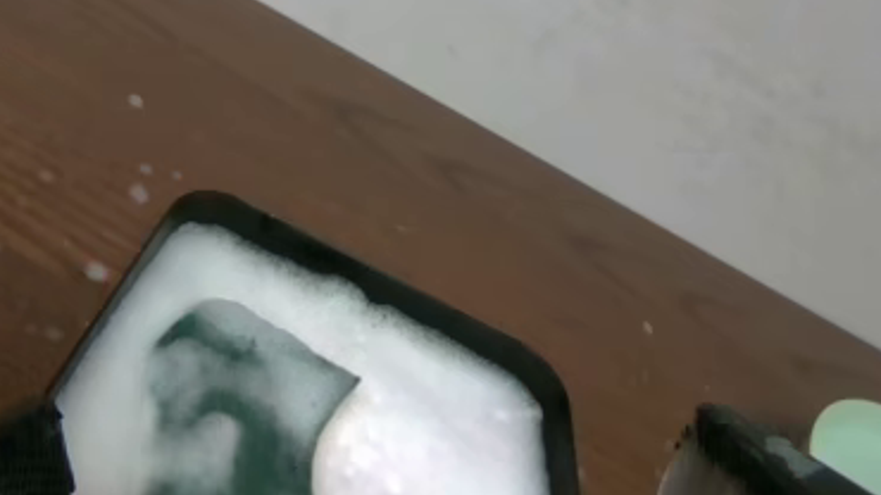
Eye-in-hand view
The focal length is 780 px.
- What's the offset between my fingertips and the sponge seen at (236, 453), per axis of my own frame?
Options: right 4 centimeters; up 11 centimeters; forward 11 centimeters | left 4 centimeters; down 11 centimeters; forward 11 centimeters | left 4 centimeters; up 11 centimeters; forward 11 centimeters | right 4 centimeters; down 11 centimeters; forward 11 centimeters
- left 4 centimeters; down 11 centimeters; forward 11 centimeters
